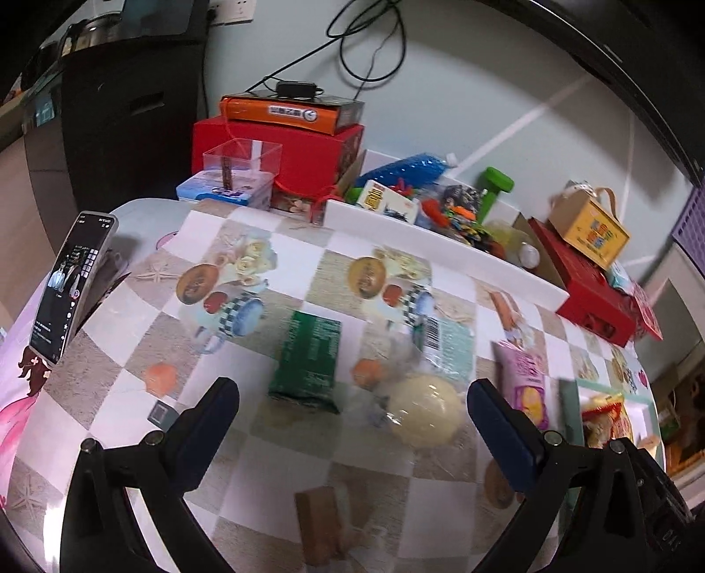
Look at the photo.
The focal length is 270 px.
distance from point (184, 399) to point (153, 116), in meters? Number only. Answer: 0.459
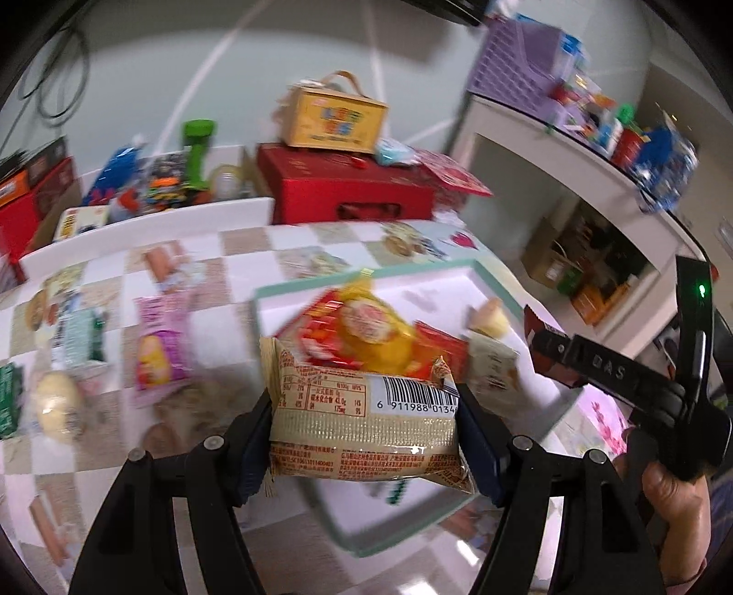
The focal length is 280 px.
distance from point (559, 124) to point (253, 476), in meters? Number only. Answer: 0.777
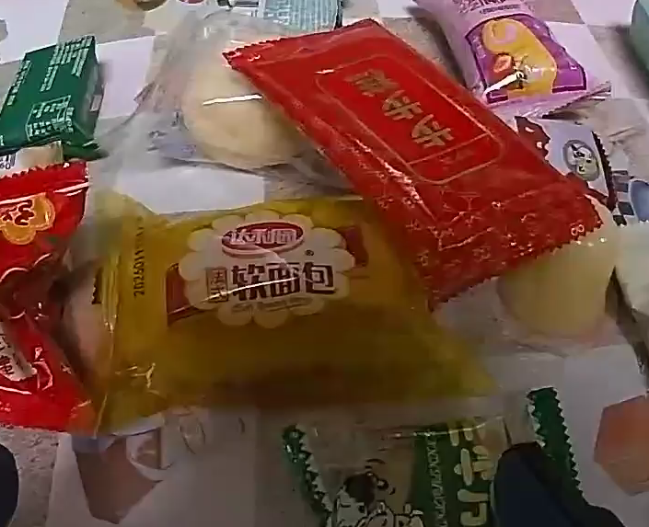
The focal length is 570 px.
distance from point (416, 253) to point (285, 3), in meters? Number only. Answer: 0.165
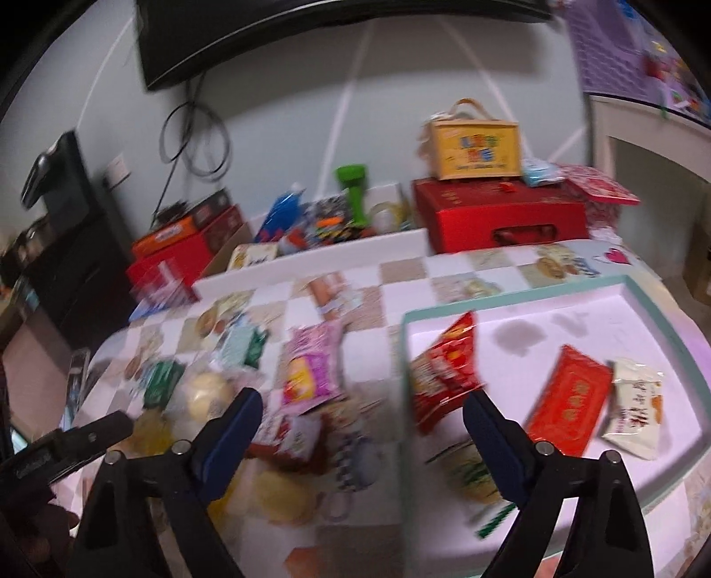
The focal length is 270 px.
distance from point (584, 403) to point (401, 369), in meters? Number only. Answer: 0.169
